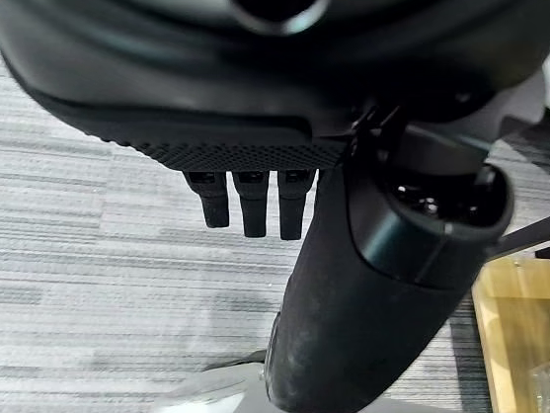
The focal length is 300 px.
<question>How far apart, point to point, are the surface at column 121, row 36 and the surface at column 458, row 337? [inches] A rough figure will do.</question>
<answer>Approximately 28 inches</answer>
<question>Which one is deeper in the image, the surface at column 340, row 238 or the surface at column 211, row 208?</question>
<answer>The surface at column 211, row 208</answer>
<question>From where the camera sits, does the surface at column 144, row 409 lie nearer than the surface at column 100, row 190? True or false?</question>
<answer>True</answer>
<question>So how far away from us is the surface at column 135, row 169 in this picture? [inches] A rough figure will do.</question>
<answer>Approximately 24 inches</answer>
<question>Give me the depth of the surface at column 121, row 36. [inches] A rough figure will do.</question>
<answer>Approximately 2 inches</answer>
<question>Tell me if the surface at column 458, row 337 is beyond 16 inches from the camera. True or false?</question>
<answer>True</answer>
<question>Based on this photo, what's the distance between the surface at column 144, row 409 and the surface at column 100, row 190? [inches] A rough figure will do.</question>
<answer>Approximately 15 inches</answer>
